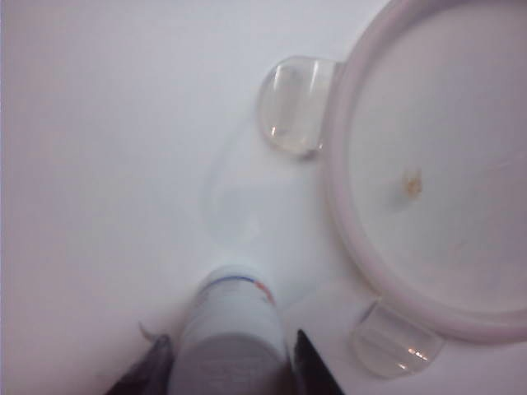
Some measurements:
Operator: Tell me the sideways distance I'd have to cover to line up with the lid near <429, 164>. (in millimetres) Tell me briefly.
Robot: For the lid near <429, 164>: 75 millimetres right.
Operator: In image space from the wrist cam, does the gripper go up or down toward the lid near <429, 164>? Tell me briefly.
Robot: Up in the wrist-cam view.
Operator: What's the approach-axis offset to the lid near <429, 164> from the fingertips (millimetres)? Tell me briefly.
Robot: 79 millimetres forward.
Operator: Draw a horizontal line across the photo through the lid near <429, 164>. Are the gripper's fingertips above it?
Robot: No.
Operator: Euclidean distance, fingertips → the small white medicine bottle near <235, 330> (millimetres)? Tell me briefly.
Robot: Close to 4 millimetres.
